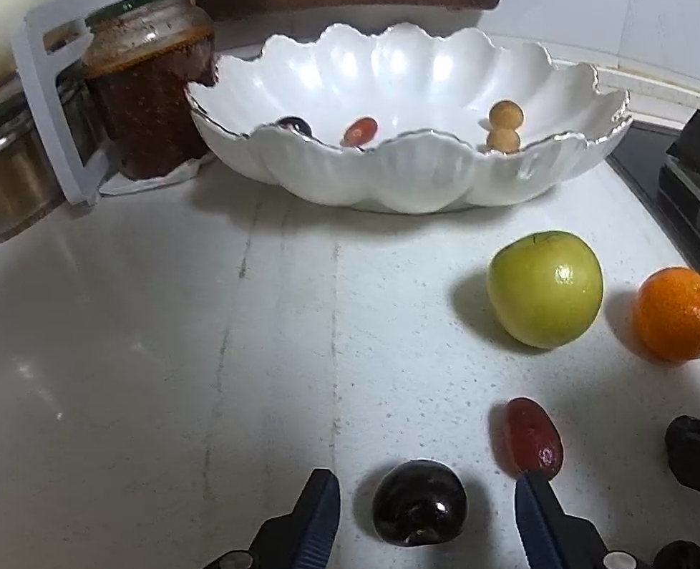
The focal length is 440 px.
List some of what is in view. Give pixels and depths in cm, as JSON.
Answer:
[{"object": "orange", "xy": [679, 313], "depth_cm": 14.5}, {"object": "red date", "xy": [530, 437], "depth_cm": 12.9}, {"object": "scalloped white bowl", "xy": [424, 182], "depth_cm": 18.6}, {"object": "glossy dark plum", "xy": [419, 513], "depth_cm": 10.9}, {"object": "green apple", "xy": [544, 288], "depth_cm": 14.7}, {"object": "jar", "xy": [148, 89], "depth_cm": 26.2}]

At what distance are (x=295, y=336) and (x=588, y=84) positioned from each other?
273 mm

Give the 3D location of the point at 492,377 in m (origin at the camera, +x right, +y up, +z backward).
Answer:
(0.056, -0.036, -0.164)

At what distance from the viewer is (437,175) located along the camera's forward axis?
181mm

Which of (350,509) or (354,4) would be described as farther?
(354,4)

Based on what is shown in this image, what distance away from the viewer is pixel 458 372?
16.7 cm

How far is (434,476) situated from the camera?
116 millimetres

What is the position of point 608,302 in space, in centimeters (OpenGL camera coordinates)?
(12.5, -0.5, -18.8)

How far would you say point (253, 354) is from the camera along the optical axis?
0.18 metres

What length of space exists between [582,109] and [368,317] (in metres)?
0.23

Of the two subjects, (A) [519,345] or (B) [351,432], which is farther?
(A) [519,345]

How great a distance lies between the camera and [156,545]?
12.6cm

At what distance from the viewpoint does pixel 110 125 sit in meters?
0.28

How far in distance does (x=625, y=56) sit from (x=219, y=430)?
1.674 ft

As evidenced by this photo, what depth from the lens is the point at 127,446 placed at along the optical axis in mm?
155

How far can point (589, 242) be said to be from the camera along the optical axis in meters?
0.22

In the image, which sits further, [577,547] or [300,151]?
[300,151]

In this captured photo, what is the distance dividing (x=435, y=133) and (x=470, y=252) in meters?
0.08
